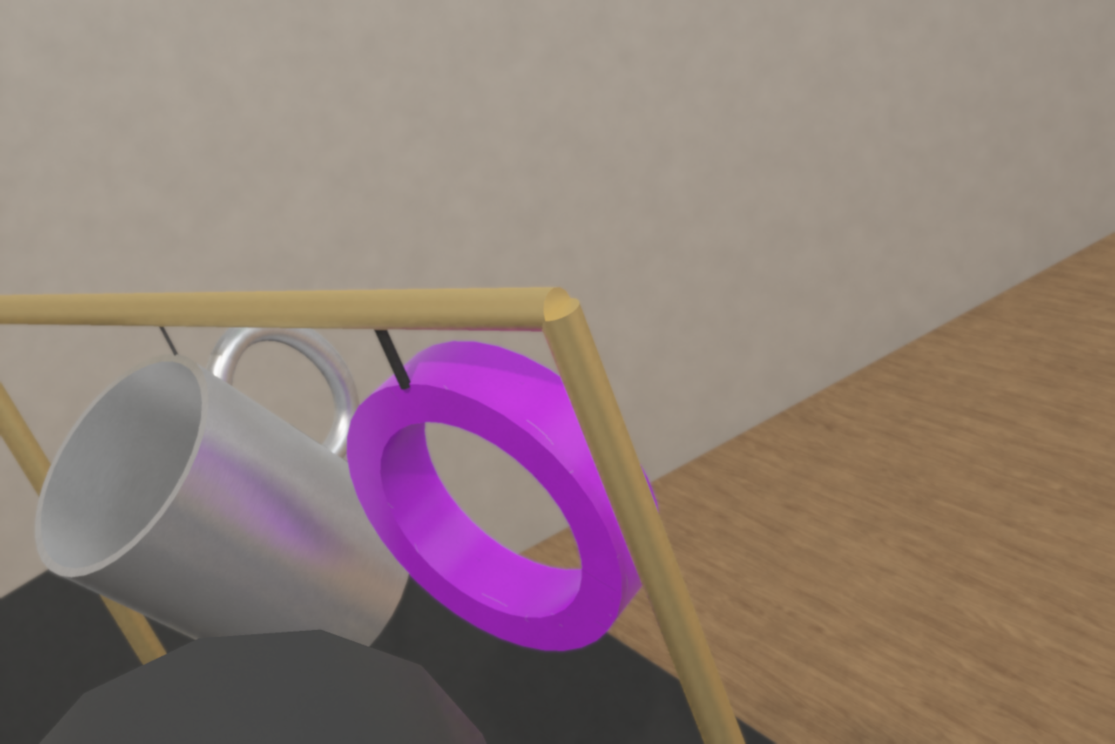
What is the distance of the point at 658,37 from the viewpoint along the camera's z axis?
2.471 metres

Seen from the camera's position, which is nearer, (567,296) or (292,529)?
(567,296)

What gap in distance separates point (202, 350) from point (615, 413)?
6.863 feet

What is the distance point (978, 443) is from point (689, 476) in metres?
0.574

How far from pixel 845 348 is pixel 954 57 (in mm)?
632

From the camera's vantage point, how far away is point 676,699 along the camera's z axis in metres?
0.891

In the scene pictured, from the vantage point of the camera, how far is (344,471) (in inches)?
19.24

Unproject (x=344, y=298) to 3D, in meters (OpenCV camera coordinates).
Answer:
(-0.061, -0.021, 0.386)

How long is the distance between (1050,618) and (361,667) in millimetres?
2045

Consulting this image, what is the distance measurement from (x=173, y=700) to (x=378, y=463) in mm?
247

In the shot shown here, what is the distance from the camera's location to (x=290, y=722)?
0.177 metres

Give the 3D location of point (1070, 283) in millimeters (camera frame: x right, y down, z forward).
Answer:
(1101, -190, 2887)

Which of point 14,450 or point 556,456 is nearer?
point 556,456

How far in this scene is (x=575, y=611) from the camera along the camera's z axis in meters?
0.414

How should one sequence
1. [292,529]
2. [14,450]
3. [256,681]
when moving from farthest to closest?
[14,450]
[292,529]
[256,681]

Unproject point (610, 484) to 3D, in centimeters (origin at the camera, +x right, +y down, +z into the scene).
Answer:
(1.4, 3.0, 35.9)

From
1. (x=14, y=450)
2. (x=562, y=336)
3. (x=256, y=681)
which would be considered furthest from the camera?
(x=14, y=450)

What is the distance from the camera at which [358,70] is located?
7.514 ft

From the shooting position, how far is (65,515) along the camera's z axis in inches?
18.61

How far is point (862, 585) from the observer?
7.438 ft

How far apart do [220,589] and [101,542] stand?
0.064 m

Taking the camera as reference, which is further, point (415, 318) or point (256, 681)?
point (415, 318)

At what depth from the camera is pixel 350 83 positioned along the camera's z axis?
229.2cm
